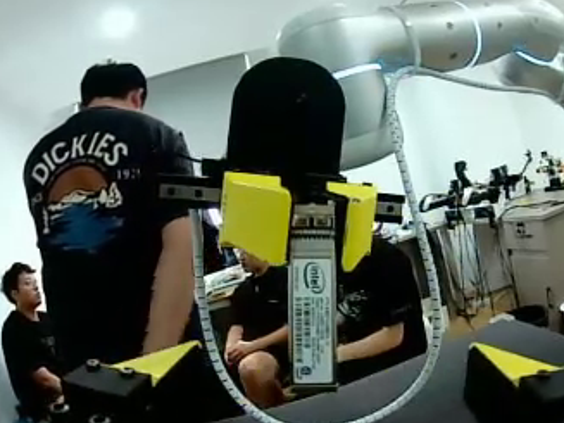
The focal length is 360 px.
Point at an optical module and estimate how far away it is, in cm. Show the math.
Pixel: (313, 297)
Edge pixels: (288, 290), (337, 290)
Span in the image = 337 - 288 = 49 px
True span ≈ 1.4 cm
Distance from the camera = focal length · true span / span in the image = 360 · 1.4 / 49 = 10.3 cm
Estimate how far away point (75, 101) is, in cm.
249.3
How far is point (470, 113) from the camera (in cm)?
308.0
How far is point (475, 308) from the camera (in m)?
2.482
